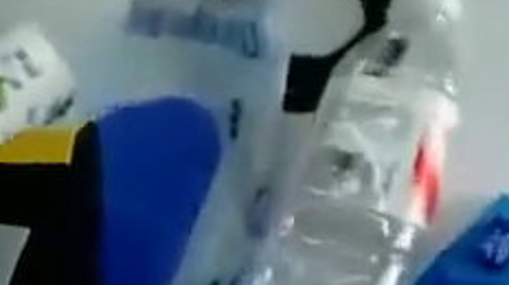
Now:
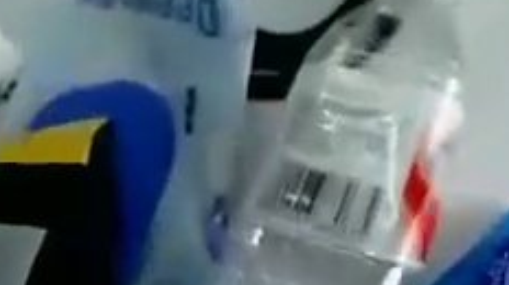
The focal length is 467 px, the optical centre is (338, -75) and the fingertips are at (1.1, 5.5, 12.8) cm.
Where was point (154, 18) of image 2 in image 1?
[199, 44]
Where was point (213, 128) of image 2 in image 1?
[256, 132]
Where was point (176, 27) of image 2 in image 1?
[220, 51]
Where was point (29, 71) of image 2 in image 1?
[82, 90]
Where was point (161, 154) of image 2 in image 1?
[207, 156]
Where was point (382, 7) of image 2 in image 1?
[392, 32]
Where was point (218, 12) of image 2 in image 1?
[258, 36]
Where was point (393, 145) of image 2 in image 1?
[402, 135]
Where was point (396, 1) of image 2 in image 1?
[403, 26]
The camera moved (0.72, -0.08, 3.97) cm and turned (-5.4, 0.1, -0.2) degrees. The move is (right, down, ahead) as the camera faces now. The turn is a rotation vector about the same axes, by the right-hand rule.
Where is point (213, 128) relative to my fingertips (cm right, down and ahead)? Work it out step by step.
Match in image 1: (256, 132)
Lens distortion: large, but it mostly cancels out here
Without the rotation = (256, 132) rotated by (5.4, -0.1, 0.2) degrees = (257, 81)
Shift in y = 81 − 128 = -47 px
Pixels from centre = 81 − (-75) = 156 px
Depth = (focal length × move down − pixels from centre × move ahead) ÷ shift = (467 × (-0.08) − 156 × 3.97) ÷ (-47) = (-37.36 − 619.32) ÷ (-47) = -656.68 ÷ (-47) = 14.0 cm
Right of the camera ≈ -4.1 cm
Down from the camera ≈ 6.7 cm
Offset = (right, down, depth) − fingertips = (-4.1, 6.7, 14.0) − (1.1, 5.5, 12.8) = (-5.2, 1.2, 1.2) cm
Between the fingers? no
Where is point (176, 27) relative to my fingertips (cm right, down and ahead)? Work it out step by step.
Match in image 1: (220, 51)
Lens distortion: large, but it mostly cancels out here
Without the rotation = (220, 51) rotated by (5.4, -0.1, 0.2) degrees = (221, 4)
Shift in x = 221 − 176 = 45 px
Pixels from centre = 221 − 338 = -117 px
Depth = (focal length × move right − pixels from centre × move ahead) ÷ shift = (467 × 0.72 − (-117) × 3.97) ÷ 45 = (336.24 − (-464.49)) ÷ 45 = 800.73 ÷ 45 = 17.8 cm
Right of the camera ≈ -6.6 cm
Down from the camera ≈ 4.1 cm
Offset = (right, down, depth) − fingertips = (-6.6, 4.1, 17.8) − (1.1, 5.5, 12.8) = (-7.7, -1.4, 5.0) cm
Between the fingers? no
